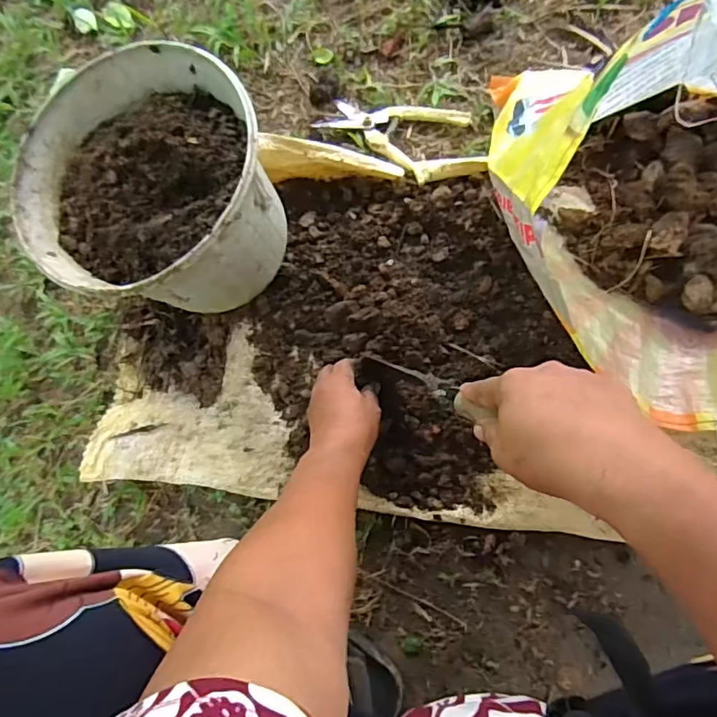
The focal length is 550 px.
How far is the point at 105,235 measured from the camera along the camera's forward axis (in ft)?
1.574

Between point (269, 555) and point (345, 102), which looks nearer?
point (269, 555)

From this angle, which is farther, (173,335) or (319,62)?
(319,62)

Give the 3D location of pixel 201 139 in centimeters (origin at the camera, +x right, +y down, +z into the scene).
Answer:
(-13.0, -18.1, 46.1)

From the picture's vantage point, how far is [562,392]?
30.9 cm

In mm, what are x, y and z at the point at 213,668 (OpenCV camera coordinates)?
(-64, 136, 239)

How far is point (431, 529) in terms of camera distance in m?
0.581

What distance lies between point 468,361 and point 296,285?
0.696ft

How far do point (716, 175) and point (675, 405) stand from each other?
25.6 cm

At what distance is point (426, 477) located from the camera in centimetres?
58.1

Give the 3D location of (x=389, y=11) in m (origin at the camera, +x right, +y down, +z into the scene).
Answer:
(0.039, -0.429, 0.694)

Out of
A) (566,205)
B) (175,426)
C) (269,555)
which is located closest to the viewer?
(269,555)

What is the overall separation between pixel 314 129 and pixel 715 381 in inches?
20.31

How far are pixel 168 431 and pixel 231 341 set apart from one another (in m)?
0.126

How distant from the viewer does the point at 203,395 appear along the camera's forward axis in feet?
2.086

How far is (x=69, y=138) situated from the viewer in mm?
522

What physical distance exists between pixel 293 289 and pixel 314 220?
0.290ft

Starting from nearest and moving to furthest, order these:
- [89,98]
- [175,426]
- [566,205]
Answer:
[89,98] < [566,205] < [175,426]

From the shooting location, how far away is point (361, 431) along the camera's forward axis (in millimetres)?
498

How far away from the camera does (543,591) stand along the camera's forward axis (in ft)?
1.854

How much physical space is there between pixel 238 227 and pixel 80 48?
477 mm

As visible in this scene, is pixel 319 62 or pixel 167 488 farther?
pixel 319 62

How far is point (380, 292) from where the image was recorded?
2.019 feet
